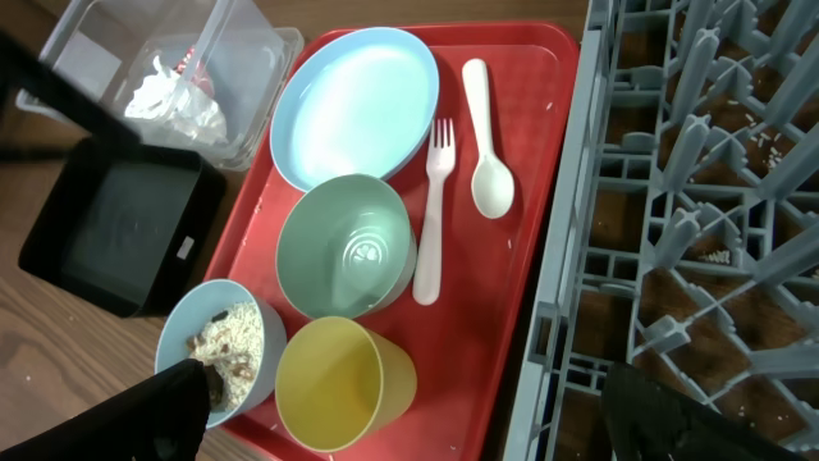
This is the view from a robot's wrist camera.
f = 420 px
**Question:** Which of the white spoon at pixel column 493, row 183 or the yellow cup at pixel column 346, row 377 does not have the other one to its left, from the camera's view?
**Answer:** the yellow cup

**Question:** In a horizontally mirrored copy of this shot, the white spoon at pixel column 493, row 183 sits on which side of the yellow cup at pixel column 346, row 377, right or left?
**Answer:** left

